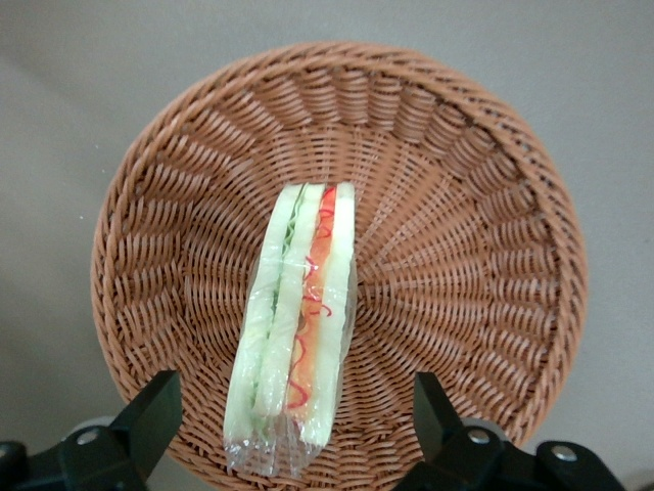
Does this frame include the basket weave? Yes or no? Yes
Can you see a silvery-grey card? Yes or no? No
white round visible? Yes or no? No
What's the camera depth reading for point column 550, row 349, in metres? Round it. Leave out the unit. 0.24
